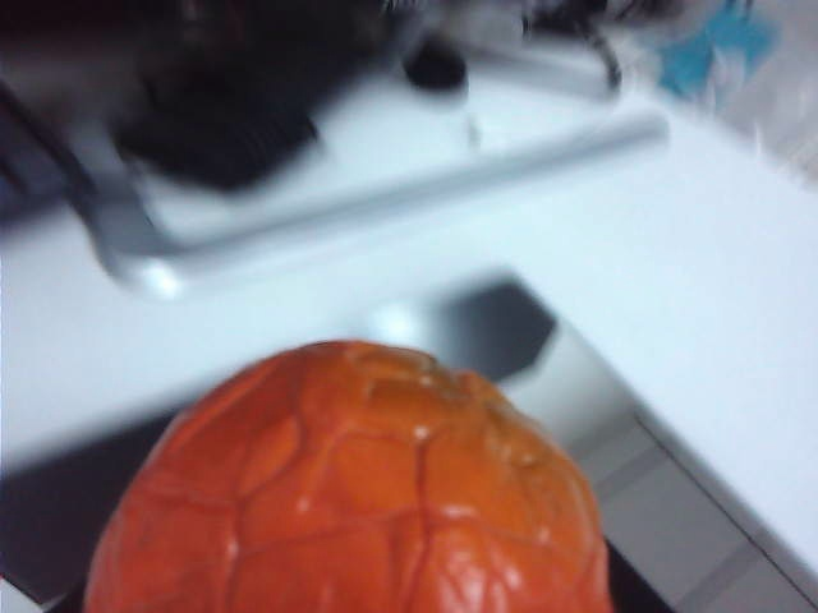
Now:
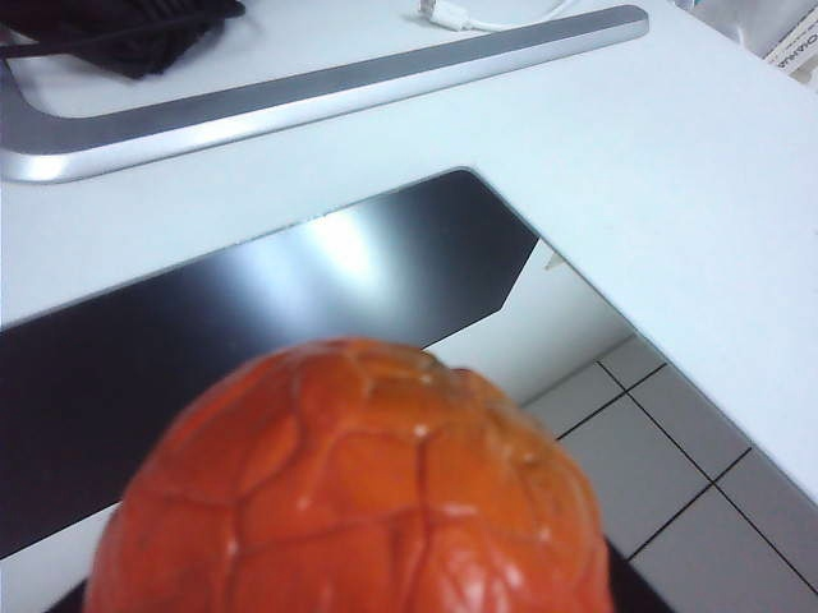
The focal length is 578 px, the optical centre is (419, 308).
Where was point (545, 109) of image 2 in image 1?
[572, 211]
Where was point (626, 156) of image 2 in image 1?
[646, 253]
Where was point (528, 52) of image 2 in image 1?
[558, 163]
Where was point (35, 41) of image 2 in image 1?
[153, 164]
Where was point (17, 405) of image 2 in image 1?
hidden
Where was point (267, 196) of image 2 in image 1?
[335, 289]
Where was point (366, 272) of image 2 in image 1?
hidden
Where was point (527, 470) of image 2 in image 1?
on the gripper
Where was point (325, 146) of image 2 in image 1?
[383, 246]
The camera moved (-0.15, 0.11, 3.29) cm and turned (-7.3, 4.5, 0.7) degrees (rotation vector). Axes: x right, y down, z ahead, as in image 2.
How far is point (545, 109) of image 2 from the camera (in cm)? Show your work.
Same point in image 1: (572, 211)
Lens distortion: small
With the camera's turn undone = (572, 211) rotated by (7.3, -4.5, -0.7) degrees = (526, 134)
Disparity in y = 134 - 109 = 25 px
Pixels from centre = 134 - 308 = -174 px
Depth = (focal length * move down - pixels from centre * move ahead) / disparity = (578 * 0.11 - (-174) * 3.29) / 25 = (63.58 - (-572.46)) / 25 = 636.04 / 25 = 25.4 cm
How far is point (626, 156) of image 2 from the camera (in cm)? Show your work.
Same point in image 1: (646, 253)
Lens distortion: small
With the camera's turn undone = (646, 253) rotated by (7.3, -4.5, -0.7) degrees = (598, 177)
Disparity in x = 598 - 626 = -28 px
Pixels from centre = 598 - 419 = 179 px
Depth = (focal length * move right - pixels from centre * move ahead) / disparity = (578 * (-0.15) - 179 * 3.29) / (-28) = (-86.7 - 588.91) / (-28) = -675.61 / (-28) = 24.1 cm
